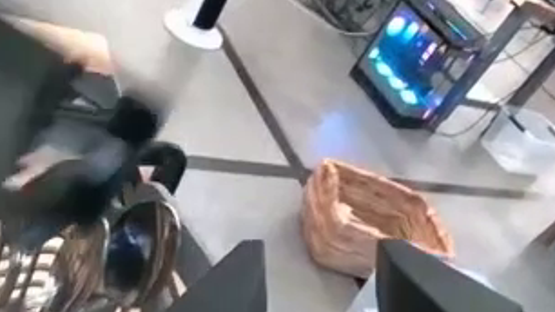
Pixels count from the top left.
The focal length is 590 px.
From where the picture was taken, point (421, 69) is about 3.0 meters away.
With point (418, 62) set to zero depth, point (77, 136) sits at -2.8 meters.
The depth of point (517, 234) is 2.8 meters.
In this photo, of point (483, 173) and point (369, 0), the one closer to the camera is point (483, 173).
